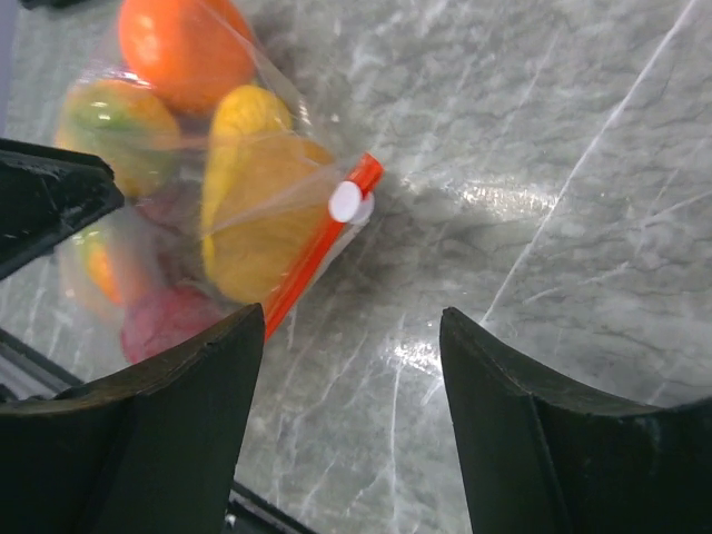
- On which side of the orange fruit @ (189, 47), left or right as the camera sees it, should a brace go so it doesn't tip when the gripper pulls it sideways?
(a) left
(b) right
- b
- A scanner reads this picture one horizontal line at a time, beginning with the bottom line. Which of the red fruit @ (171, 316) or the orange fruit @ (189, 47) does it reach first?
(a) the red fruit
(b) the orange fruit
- a
